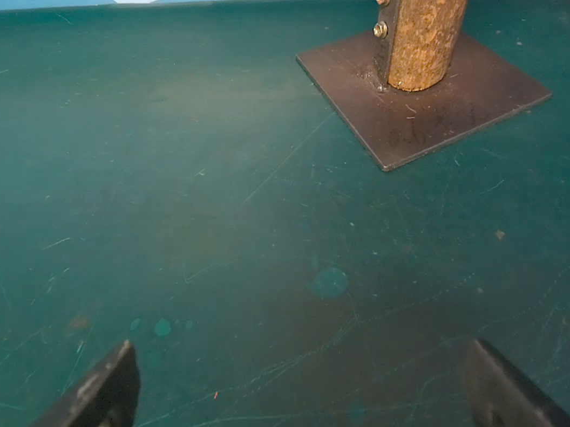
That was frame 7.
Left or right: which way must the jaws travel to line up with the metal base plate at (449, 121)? right
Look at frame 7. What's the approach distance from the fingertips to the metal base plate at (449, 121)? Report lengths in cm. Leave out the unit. 18.8
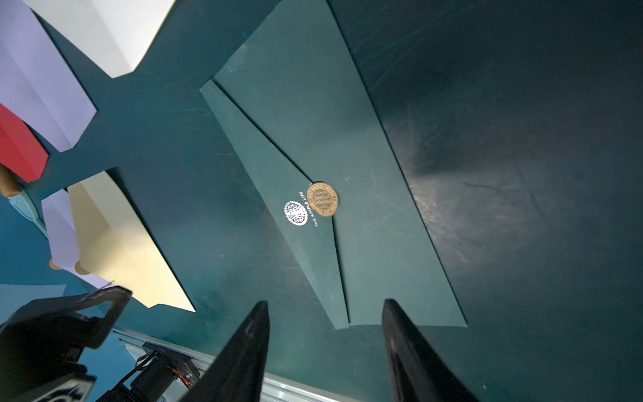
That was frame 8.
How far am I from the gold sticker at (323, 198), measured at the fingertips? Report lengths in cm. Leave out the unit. 8.0
